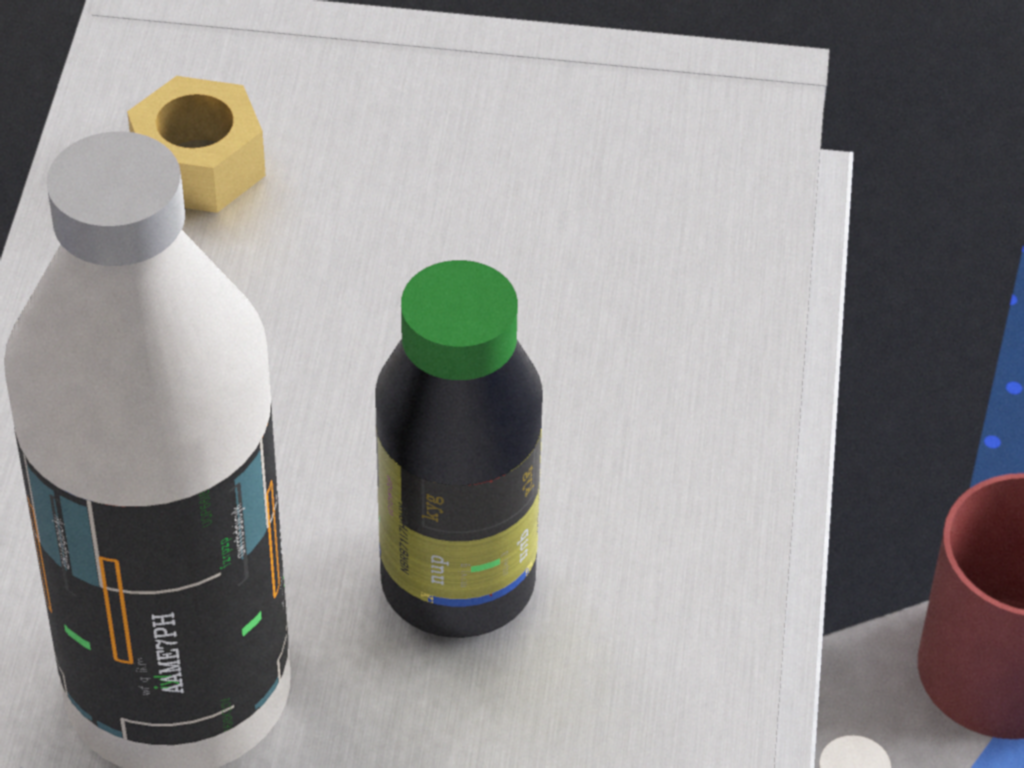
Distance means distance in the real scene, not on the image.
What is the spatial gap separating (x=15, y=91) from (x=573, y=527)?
2.357 ft

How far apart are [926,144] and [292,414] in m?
1.004

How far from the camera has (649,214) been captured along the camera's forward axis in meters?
0.910

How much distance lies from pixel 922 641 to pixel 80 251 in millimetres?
929

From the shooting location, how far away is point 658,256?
35.36 inches

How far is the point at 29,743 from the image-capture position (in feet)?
2.544

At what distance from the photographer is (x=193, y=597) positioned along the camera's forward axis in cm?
71.2

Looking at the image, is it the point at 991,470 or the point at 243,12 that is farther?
the point at 991,470

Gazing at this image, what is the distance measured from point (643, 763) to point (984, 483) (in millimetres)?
716

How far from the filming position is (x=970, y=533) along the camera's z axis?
4.871 ft

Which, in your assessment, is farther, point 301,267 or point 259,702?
point 301,267

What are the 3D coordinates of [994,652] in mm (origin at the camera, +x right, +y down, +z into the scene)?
(243, 135, 1434)

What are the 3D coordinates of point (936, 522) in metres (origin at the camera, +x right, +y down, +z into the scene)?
(0.316, 0.103, 2.123)

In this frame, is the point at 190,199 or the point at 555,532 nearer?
the point at 555,532

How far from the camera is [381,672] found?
0.793m

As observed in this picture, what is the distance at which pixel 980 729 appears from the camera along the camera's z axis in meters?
1.484

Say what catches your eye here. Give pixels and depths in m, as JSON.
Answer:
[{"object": "bottle", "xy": [458, 455], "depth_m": 0.740}]

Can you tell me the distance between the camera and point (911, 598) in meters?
2.189
